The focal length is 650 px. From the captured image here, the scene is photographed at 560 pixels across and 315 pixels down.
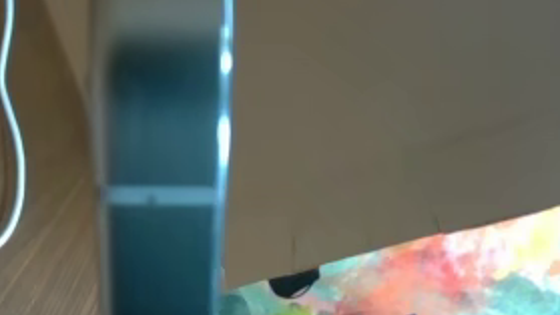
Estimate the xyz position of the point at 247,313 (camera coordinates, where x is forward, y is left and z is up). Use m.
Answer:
(2.566, 0.129, -0.622)

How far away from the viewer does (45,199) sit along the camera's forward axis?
0.692m

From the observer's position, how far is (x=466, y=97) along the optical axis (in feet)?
3.060

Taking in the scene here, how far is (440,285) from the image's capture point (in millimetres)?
2658

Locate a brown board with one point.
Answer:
(428,33)

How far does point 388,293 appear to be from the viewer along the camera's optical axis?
2650mm

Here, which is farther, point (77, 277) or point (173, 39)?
point (77, 277)

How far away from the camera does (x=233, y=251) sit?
989 millimetres

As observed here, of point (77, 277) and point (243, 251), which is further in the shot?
point (243, 251)

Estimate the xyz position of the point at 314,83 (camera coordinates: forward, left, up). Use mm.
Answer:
(913, -42, 99)

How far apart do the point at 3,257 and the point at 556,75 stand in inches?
28.98

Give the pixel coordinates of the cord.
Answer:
(3, 91)

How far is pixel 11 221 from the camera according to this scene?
58.7cm

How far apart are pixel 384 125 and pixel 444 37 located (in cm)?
13.5

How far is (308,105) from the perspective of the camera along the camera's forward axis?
922 mm

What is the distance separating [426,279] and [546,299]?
48.7 centimetres

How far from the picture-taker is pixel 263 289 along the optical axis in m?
2.594

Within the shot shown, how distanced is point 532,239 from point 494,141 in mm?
1841

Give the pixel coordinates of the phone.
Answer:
(165, 153)
